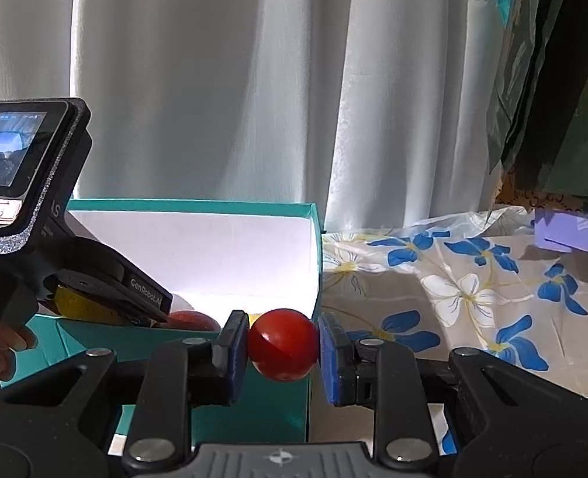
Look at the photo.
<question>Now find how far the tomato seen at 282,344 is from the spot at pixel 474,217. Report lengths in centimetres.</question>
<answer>56.0 centimetres</answer>
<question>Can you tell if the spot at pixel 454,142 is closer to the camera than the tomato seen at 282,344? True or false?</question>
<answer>false</answer>
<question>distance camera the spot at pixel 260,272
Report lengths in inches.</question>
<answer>17.7 inches</answer>
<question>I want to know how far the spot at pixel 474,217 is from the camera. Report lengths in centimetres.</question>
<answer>61.3 centimetres</answer>
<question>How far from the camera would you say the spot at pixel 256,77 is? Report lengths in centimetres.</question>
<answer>51.6 centimetres</answer>
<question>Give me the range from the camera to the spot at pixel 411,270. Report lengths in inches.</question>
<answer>20.1 inches</answer>
